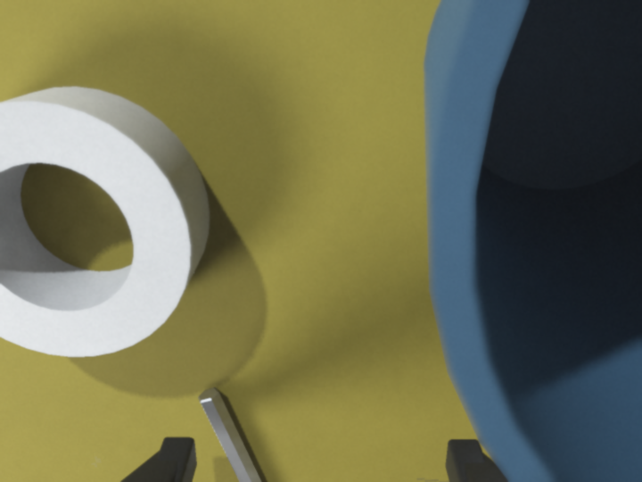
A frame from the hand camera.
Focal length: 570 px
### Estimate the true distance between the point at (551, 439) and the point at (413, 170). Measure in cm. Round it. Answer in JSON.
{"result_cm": 8}

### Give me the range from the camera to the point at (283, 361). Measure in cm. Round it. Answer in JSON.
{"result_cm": 15}

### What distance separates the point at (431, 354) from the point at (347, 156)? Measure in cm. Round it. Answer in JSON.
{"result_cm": 6}

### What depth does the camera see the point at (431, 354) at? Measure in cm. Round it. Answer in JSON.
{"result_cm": 14}

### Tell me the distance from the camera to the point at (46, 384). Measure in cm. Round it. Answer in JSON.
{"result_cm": 15}

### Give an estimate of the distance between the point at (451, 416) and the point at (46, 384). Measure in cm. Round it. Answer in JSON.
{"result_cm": 11}

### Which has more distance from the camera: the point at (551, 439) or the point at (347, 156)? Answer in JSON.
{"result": "point at (347, 156)"}

